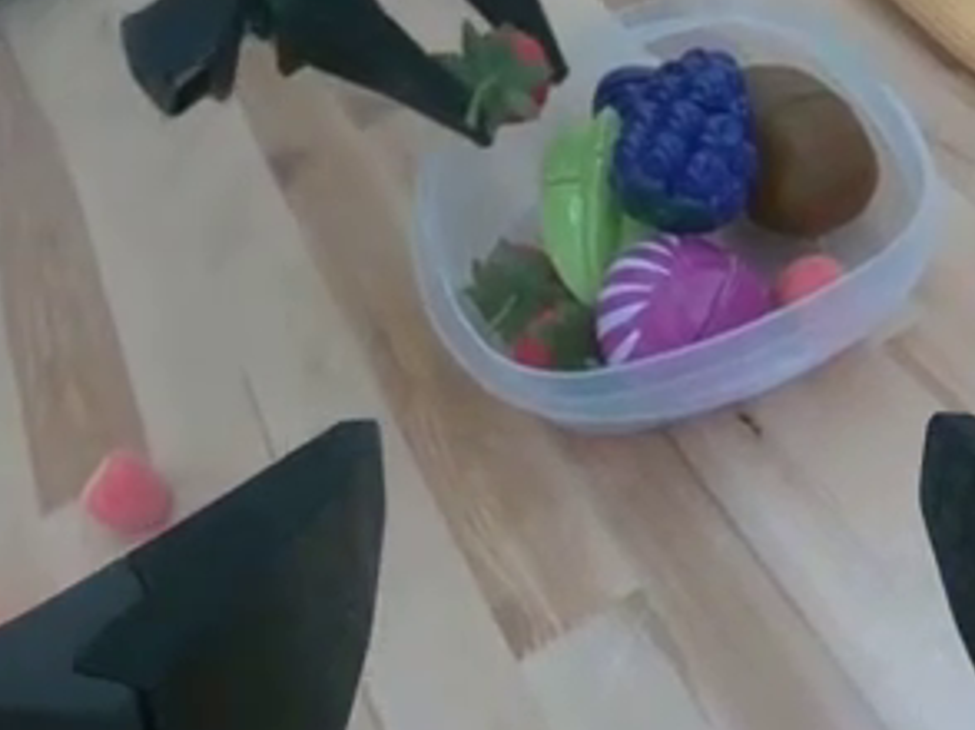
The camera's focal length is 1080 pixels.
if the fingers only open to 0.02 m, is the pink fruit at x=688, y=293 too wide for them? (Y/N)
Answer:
Y
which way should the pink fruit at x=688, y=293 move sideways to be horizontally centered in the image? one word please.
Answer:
left
